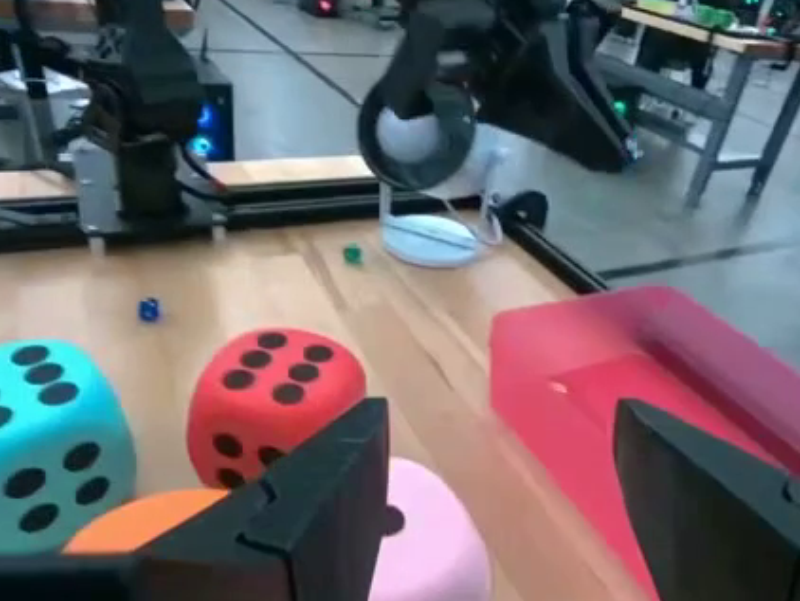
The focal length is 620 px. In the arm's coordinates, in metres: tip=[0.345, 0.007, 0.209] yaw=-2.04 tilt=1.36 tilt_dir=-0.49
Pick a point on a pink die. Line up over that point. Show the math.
Pink die: at (431, 586)
Where the gripper would land: below the image
Gap right in the image ≈ -0.003 m
Gap up in the image ≈ 0.066 m
Image right, in the arm's axes = (cos(yaw), sin(yaw)) = (cos(-2.04), sin(-2.04)) = (-0.452, -0.892)
Image up, in the arm's axes = (-sin(yaw), cos(yaw)) = (0.892, -0.452)
Move = gap right × image right + gap up × image up = -0.003 × (-0.452, -0.892) + 0.066 × (0.892, -0.452) = (0.060, -0.027) m
New position = tip + move = (0.345, 0.007) + (0.060, -0.027) = (0.405, -0.020) m
Distance to move = √(0.060² + (-0.027)²) = 0.066 m
Lined up before the move (within 0.02 m)? 0.066 ≥ 0.02, so no
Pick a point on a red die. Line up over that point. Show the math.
Red die: at (285, 380)
Where the gripper would land: below the image
Gap right in the image ≈ -0.086 m
Gap up in the image ≈ 0.178 m
Image right, in the arm's axes = (cos(yaw), sin(yaw)) = (cos(-2.04), sin(-2.04)) = (-0.452, -0.892)
Image up, in the arm's axes = (-sin(yaw), cos(yaw)) = (0.892, -0.452)
Move = gap right × image right + gap up × image up = -0.086 × (-0.452, -0.892) + 0.178 × (0.892, -0.452) = (0.198, -0.004) m
New position = tip + move = (0.345, 0.007) + (0.198, -0.004) = (0.543, 0.003) m
Distance to move = √(0.198² + (-0.004)²) = 0.198 m
Lined up before the move (within 0.02 m)? 0.198 ≥ 0.02, so no
